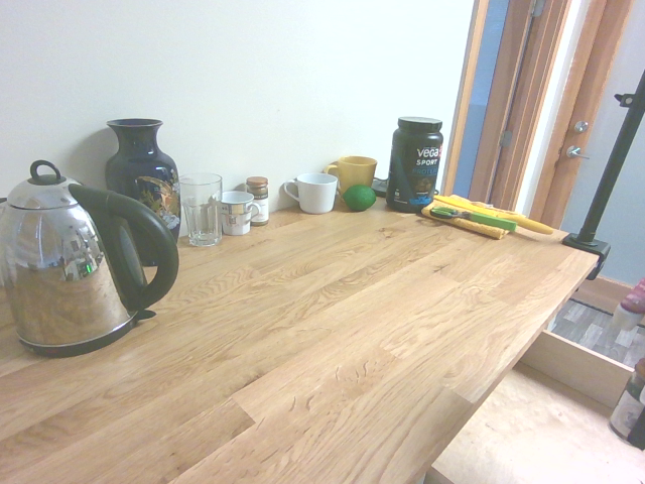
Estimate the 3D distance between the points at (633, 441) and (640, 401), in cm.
12.5
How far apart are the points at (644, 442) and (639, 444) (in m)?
0.008
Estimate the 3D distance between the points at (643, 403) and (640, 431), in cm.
10.7
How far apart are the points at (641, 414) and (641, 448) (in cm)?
5.0
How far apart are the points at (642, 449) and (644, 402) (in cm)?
13.1
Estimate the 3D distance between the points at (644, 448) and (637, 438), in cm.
1.3
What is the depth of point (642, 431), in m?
0.458
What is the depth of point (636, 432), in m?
0.465
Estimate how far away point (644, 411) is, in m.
0.448
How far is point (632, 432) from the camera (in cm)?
46.9
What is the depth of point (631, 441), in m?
0.474
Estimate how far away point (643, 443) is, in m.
0.463
